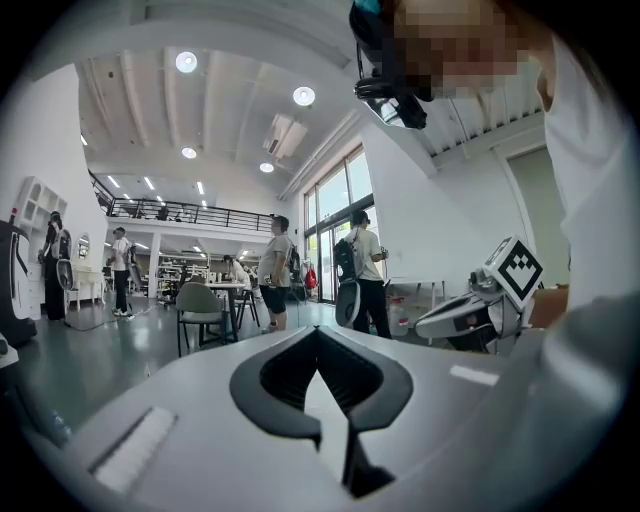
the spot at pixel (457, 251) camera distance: 1.7 meters.
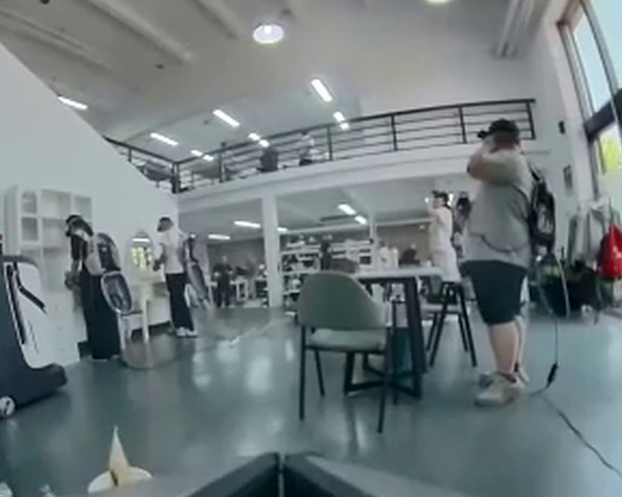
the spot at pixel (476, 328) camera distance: 3.5 meters.
